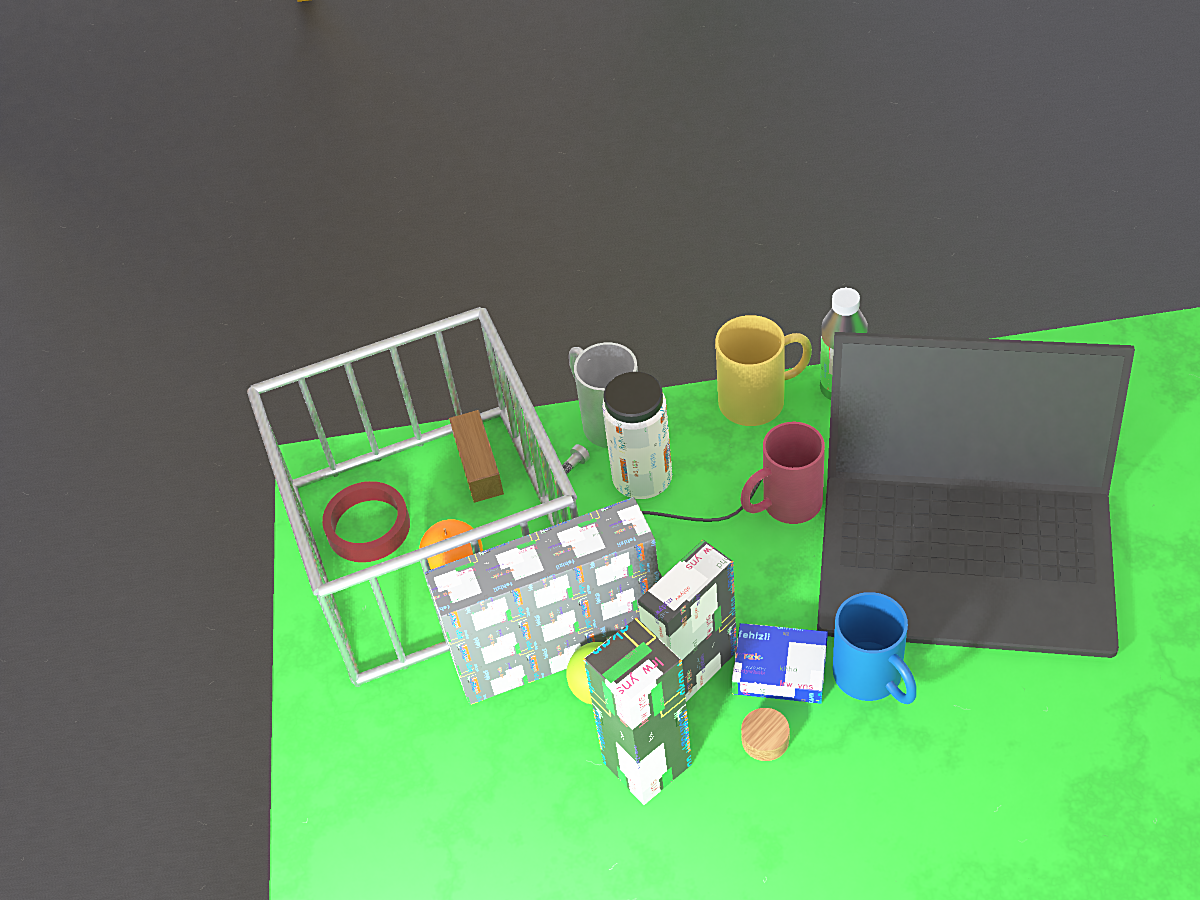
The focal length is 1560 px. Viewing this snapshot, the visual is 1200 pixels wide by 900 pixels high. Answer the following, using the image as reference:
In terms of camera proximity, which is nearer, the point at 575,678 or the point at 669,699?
the point at 669,699

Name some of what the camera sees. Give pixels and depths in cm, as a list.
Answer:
- box (639, 709): 139.5 cm

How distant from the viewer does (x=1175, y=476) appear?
1716 mm

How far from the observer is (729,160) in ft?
10.538

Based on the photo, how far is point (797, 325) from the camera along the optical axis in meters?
2.915

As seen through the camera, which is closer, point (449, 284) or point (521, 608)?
point (521, 608)

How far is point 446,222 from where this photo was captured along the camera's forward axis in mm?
3173

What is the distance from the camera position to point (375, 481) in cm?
181.2

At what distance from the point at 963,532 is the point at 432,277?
5.351 ft

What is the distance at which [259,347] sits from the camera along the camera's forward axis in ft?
9.854

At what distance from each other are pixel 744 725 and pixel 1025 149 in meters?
1.963

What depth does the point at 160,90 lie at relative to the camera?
3525mm

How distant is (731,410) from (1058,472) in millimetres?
369

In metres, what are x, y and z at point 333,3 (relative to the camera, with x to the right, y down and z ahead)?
(-0.626, -1.049, 3.671)

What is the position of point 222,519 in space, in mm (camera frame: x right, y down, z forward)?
(-665, 122, 2753)

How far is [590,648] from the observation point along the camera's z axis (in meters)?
1.581

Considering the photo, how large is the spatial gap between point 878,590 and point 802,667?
13.1cm

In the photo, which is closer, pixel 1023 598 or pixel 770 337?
pixel 1023 598
